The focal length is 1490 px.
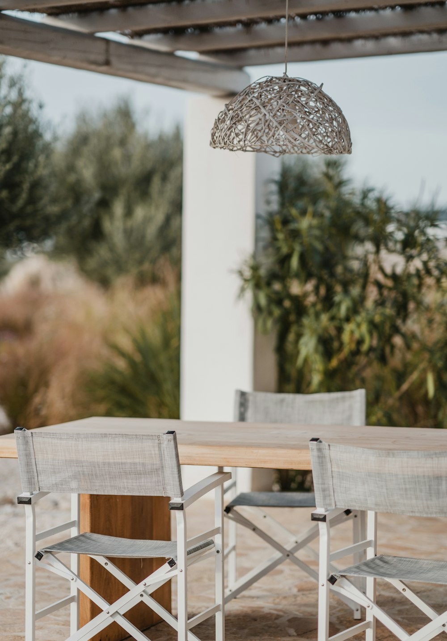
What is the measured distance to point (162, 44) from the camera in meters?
8.63

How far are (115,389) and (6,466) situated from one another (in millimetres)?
1080

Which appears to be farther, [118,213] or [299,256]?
[118,213]

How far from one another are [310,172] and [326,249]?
23.6ft

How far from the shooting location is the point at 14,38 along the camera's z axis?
7258 millimetres

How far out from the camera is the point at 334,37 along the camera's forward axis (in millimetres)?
8521

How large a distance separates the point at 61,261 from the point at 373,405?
373 inches

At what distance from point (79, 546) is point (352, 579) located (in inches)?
78.1

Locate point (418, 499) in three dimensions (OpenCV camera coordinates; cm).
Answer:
(53, 49, 411)

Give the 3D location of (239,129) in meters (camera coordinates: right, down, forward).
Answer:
(0.06, -0.67, 5.20)

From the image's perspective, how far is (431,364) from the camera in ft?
31.2

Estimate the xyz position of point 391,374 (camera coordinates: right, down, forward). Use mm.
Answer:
(1122, 359, 9964)

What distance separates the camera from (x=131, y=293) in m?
15.5

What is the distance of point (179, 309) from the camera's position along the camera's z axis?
12043 millimetres

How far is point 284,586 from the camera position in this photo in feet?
22.7

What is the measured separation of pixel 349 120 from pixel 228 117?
26.3 ft

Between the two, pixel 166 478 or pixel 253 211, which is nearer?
pixel 166 478

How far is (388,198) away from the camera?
9550mm

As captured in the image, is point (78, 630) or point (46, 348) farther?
point (46, 348)

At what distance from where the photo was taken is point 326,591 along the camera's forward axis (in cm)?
435

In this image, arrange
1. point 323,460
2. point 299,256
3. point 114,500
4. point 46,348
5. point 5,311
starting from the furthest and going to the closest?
point 5,311, point 46,348, point 299,256, point 114,500, point 323,460

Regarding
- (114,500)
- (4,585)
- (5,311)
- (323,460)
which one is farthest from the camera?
(5,311)

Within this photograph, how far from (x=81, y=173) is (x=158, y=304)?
6.11 m
